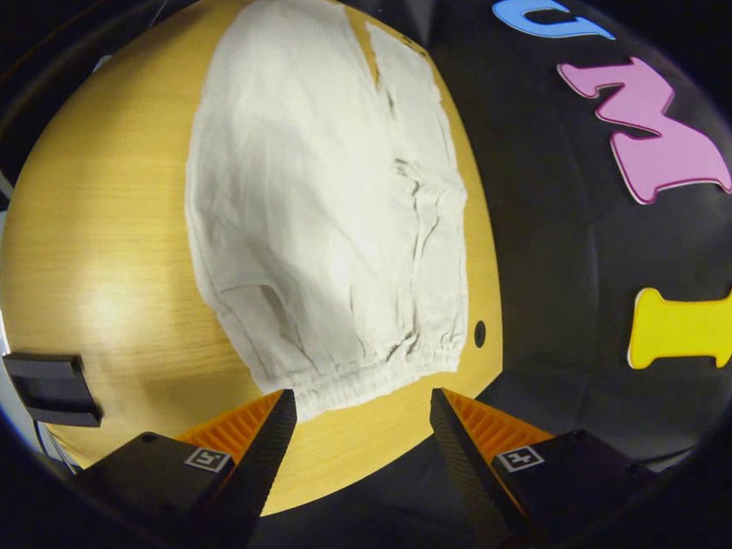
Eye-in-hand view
What's the camera-distance offset of the point at (x=551, y=126) beyond the point at (x=295, y=144)?
~0.144 meters

How far from the camera would you say the point at (x=244, y=369) is?
~0.166 meters

Can you see whether the point at (x=192, y=302) or the point at (x=447, y=97) is farther from the camera?
the point at (x=447, y=97)

Of the point at (x=424, y=94) and the point at (x=260, y=199), which is a longer way from the camera?
the point at (x=424, y=94)

